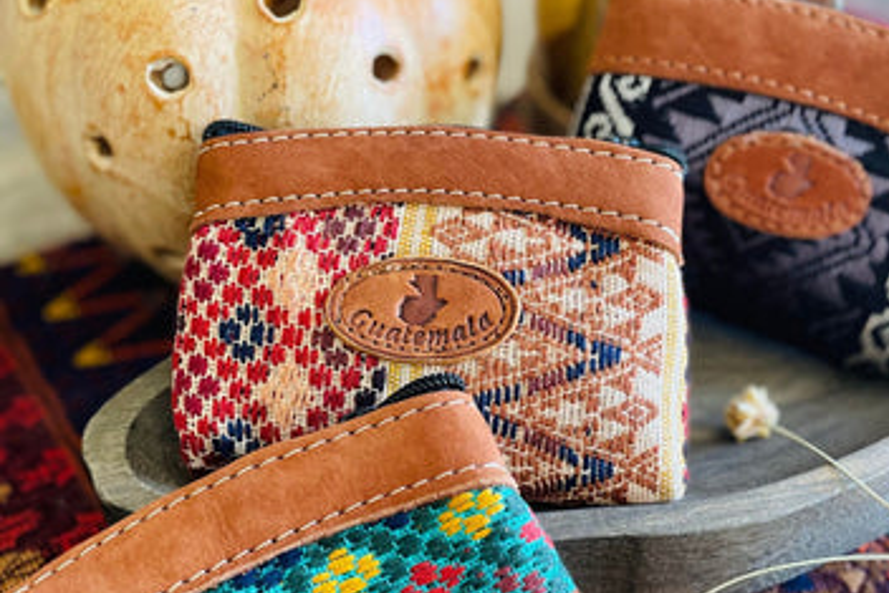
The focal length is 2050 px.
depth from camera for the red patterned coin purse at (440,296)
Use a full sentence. Measured from the camera, the red patterned coin purse at (440,296) is 48.8 cm away.
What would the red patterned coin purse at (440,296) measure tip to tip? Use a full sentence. The real-world length of the red patterned coin purse at (440,296) comes to approximately 11.9 cm.
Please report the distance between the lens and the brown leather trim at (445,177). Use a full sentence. By my estimate, the brown leather trim at (445,177) is 49.5 cm from the camera.
